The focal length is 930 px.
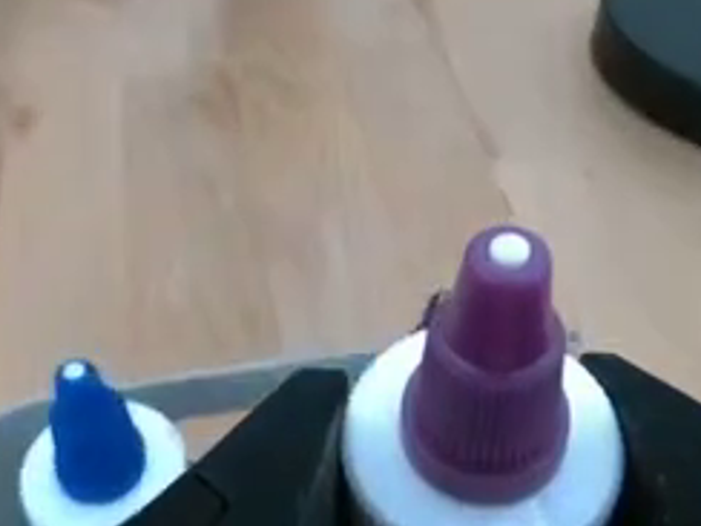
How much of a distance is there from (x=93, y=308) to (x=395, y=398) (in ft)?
0.777

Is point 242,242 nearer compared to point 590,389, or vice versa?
point 590,389

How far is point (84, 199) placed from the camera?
0.345 meters

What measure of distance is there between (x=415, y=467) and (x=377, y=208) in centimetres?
26.5

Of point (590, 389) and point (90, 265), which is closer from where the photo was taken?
point (590, 389)

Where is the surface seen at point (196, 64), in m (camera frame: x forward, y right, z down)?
(0.408, -0.067, -0.087)

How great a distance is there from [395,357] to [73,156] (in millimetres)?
297

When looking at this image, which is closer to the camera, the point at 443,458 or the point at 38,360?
the point at 443,458

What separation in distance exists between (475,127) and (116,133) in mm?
145

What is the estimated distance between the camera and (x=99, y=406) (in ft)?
0.454

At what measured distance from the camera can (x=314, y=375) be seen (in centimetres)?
10.0

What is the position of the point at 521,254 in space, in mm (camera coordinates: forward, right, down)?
(72, 13, -1)

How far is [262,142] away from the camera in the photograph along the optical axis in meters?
0.370

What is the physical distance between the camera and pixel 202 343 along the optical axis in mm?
299

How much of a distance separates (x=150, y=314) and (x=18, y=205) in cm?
7.6

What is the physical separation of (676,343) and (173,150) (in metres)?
0.200

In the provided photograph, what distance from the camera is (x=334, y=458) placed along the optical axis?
83 mm

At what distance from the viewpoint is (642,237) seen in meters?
0.337

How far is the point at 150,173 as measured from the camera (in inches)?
14.02

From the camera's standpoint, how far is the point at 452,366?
0.076 m

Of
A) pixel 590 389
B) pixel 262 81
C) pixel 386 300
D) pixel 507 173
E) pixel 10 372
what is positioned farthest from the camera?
pixel 262 81

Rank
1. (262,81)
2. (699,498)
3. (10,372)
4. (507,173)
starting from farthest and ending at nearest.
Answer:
(262,81)
(507,173)
(10,372)
(699,498)

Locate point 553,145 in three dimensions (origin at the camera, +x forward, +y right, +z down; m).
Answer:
(0.373, 0.082, -0.048)
